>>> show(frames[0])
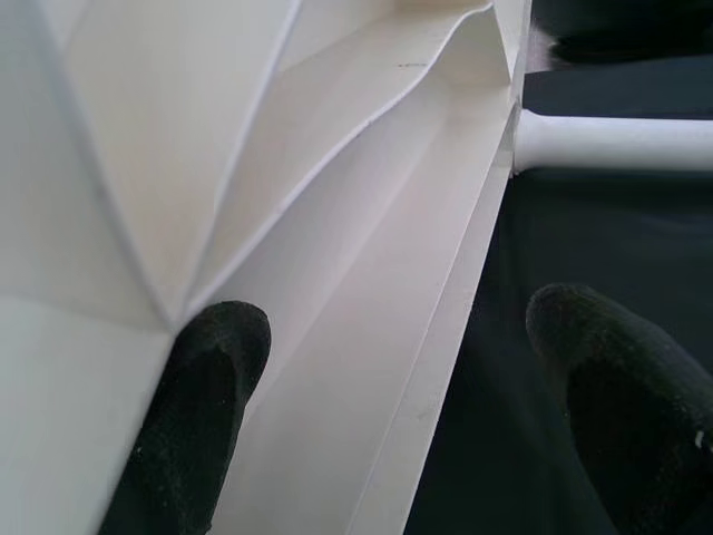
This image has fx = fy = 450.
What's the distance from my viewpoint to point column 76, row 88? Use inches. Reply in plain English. Approximately 2.8 inches.
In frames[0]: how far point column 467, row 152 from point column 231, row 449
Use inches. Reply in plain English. 8.2 inches or so.
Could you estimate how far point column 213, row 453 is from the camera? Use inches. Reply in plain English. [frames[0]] The camera is 2.9 inches from point column 213, row 453.
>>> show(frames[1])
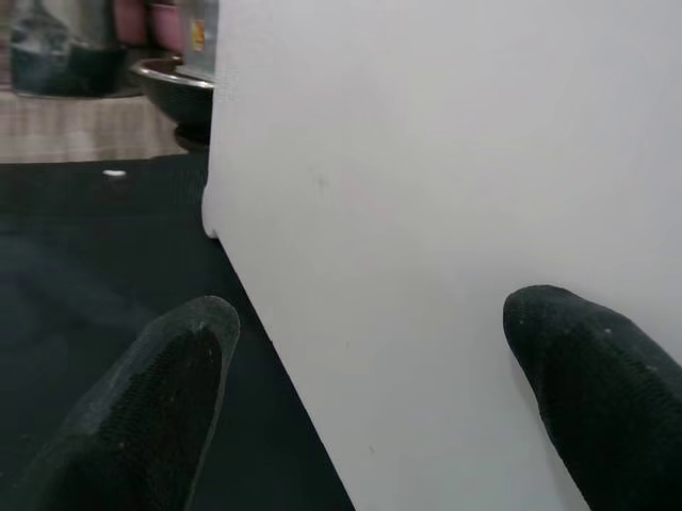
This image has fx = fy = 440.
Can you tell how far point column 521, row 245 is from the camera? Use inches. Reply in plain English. The depth is 4.4 inches.
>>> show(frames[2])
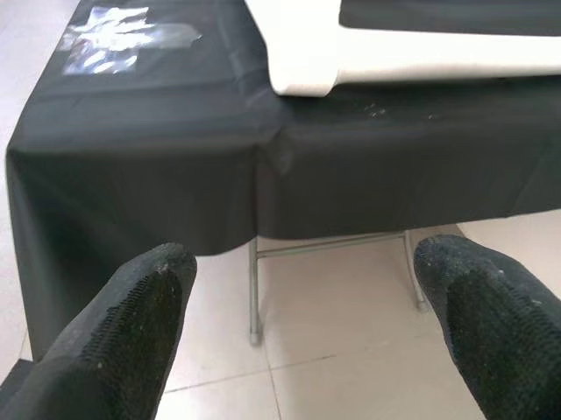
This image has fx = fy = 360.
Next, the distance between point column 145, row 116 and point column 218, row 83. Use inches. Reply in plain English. Just about 2.7 inches.
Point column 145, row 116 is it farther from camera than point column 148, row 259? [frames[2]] Yes.
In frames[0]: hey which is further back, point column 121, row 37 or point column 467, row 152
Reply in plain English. Point column 467, row 152 lies farther out.
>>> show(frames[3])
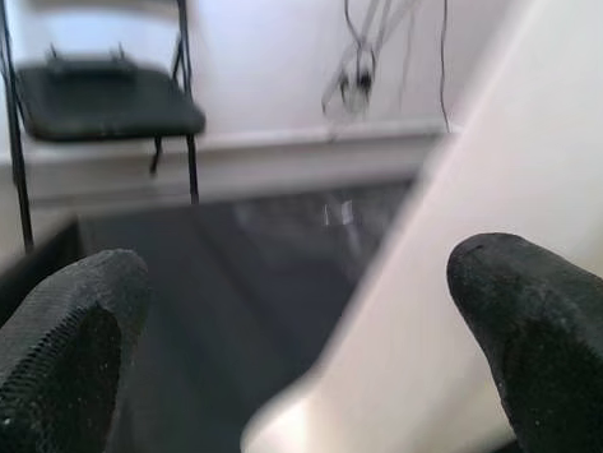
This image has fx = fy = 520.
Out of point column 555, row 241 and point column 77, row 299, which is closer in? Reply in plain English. Point column 77, row 299 is the nearer one.
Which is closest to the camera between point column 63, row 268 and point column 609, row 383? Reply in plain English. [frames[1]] Point column 609, row 383 is nearer.
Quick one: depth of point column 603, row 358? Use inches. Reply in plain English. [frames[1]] The camera is 2.8 inches from point column 603, row 358.
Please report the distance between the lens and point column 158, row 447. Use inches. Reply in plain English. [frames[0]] Approximately 2.3 inches.
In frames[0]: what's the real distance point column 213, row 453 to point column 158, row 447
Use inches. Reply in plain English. They're about 0.6 inches apart.
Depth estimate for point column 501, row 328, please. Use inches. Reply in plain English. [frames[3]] Approximately 3.4 inches.
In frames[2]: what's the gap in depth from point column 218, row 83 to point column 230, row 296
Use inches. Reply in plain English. 25.1 inches farther.
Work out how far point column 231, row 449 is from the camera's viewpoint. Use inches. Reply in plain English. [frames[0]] Somewhere near 3.3 inches.
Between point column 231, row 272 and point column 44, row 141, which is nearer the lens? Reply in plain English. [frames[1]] Point column 231, row 272 is nearer the lens.
